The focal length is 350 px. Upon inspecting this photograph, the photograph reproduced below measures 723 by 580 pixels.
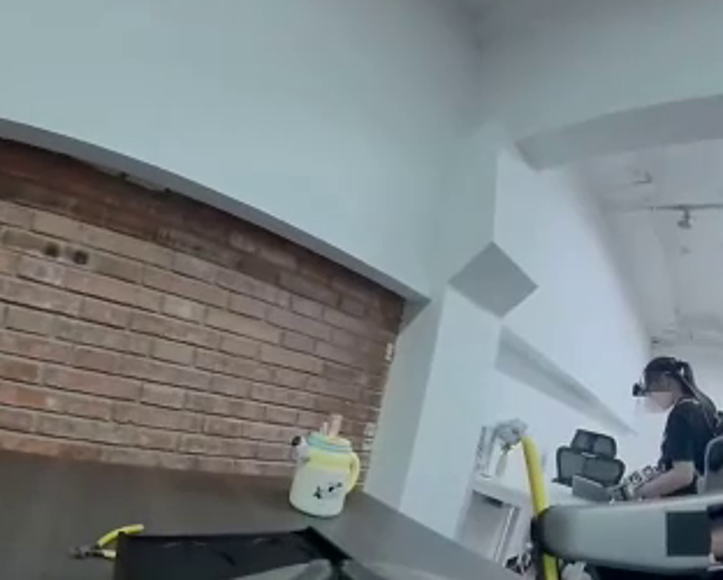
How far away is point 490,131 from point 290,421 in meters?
1.284

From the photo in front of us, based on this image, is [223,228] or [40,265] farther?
[223,228]

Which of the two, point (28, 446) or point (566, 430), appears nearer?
point (28, 446)

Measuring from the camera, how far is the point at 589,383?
98.98 inches

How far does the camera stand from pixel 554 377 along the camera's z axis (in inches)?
87.09

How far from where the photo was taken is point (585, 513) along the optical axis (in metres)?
0.121

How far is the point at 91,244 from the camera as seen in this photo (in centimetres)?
71.6

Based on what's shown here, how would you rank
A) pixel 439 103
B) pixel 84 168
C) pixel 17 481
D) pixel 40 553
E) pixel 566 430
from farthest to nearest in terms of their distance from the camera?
pixel 566 430, pixel 439 103, pixel 84 168, pixel 17 481, pixel 40 553

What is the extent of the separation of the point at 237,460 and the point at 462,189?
3.937 feet

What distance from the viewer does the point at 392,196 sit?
1.182 meters

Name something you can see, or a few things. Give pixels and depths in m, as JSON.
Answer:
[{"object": "box", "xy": [212, 567], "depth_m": 0.238}]

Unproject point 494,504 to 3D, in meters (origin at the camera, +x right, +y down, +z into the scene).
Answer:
(0.800, 1.173, 1.691)

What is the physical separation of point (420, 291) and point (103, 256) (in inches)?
37.50

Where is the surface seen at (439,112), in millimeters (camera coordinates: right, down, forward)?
(308, -713, 1405)

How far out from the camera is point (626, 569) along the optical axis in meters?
0.100

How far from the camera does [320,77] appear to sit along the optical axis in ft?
3.445

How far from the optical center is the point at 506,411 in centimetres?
182.0

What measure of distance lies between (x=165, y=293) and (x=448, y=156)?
3.754 feet
